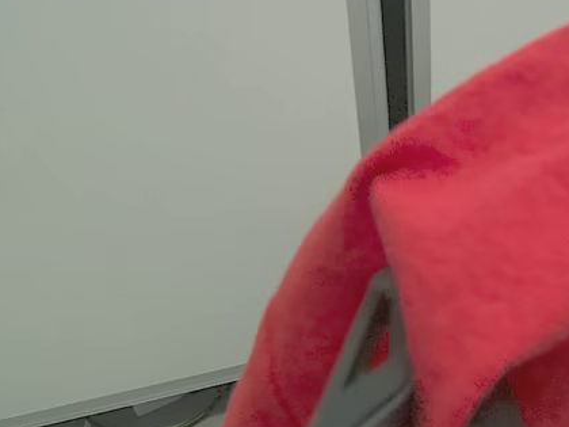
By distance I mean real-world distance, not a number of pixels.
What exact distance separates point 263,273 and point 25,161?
0.775 feet

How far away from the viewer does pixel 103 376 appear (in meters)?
0.736

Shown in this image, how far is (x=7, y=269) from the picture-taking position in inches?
26.37

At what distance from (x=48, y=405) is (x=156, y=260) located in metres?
0.204

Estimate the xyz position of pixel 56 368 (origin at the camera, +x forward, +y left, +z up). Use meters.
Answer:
(0.723, 0.227, -0.158)

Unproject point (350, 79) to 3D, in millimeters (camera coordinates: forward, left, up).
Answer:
(630, -62, 125)

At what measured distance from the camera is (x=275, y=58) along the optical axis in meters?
0.613

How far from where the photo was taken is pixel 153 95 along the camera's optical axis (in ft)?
2.020

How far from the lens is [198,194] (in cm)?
66.0

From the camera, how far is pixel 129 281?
69.1 centimetres

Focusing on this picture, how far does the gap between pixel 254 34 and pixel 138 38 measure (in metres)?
0.094

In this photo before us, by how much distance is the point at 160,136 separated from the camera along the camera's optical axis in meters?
0.632

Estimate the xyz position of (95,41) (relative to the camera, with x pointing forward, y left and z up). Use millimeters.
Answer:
(591, 150, 139)

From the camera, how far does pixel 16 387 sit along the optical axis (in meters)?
0.727

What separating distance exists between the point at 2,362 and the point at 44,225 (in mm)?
159

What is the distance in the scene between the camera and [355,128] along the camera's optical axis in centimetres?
65.0
